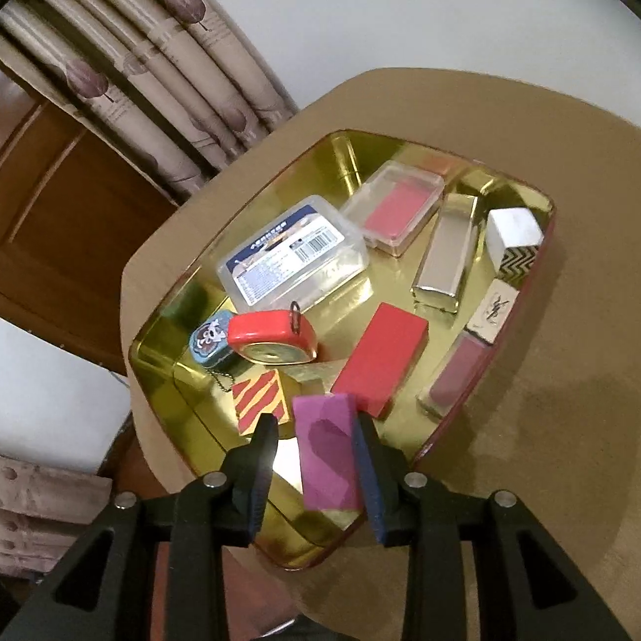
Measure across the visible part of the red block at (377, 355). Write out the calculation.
Physical size: about 3.1 cm
Edges: (357, 344), (407, 373)
Apparent size = sqrt((407 - 357)^2 + (373 - 344)^2) = 58 px
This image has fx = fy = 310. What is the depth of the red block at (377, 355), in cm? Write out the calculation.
Depth = focal length * physical size / apparent size = 310 * 3.1 / 58 = 16.6 cm
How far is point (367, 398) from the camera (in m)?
0.150
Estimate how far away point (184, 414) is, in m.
0.180
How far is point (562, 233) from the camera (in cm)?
15.1
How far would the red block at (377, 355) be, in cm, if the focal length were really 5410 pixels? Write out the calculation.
Depth = focal length * physical size / apparent size = 5410 * 3.1 / 58 = 289.2 cm
